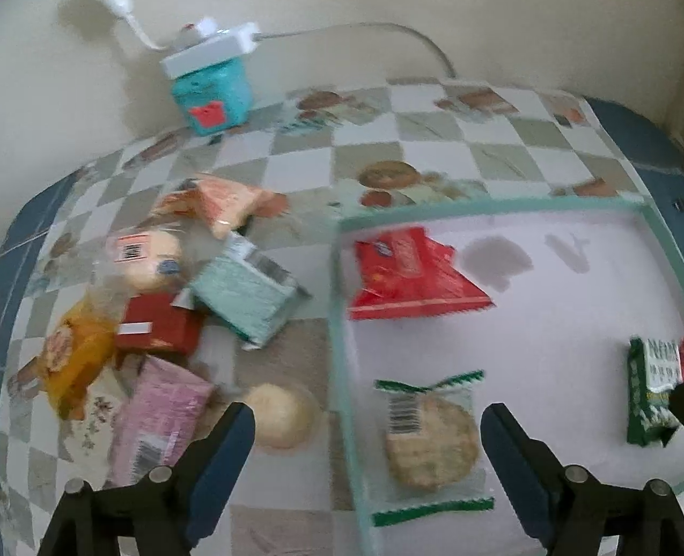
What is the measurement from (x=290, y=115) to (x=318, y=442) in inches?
13.94

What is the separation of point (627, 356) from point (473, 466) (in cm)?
14.8

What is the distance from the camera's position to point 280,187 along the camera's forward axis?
293mm

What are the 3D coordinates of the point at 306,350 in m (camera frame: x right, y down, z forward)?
(-0.024, 0.047, 0.208)

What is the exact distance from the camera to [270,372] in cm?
20.4

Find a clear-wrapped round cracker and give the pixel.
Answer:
[432, 441]

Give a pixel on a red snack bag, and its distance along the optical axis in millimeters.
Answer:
[410, 278], 169 millimeters

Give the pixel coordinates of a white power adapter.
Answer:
(210,50)

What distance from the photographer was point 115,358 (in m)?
0.207

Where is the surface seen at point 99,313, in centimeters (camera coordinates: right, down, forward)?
(-19.9, 2.2, 21.5)

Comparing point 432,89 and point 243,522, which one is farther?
point 432,89

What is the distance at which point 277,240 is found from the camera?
0.849 feet

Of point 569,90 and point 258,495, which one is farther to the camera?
point 569,90

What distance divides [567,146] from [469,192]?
0.542 feet

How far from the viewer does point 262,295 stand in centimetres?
20.3

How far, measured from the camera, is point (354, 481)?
0.446 feet

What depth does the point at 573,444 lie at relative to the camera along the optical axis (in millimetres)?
145

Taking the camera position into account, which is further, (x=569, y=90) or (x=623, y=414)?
(x=569, y=90)

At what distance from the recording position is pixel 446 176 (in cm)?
27.3

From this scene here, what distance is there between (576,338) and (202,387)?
250mm
